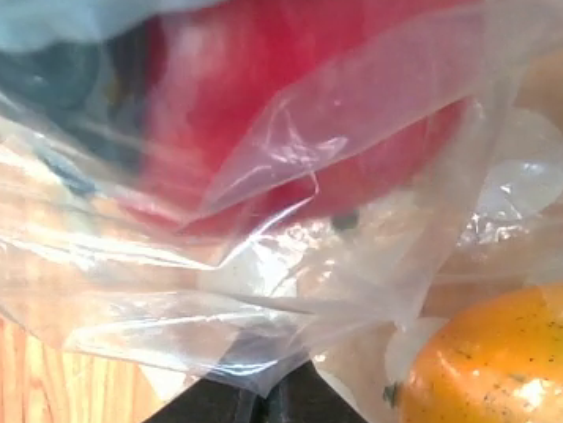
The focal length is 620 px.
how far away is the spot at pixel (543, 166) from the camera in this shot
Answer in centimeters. 16.1 cm, roughly.
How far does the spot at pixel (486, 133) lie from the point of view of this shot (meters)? That's 0.162 m.
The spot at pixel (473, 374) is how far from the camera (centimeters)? I'd say 12.6 cm.
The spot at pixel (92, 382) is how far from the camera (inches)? About 7.9 in from the camera.
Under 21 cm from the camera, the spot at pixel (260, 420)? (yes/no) yes
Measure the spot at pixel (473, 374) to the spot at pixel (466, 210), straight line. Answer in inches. My estimate is 2.1 in.
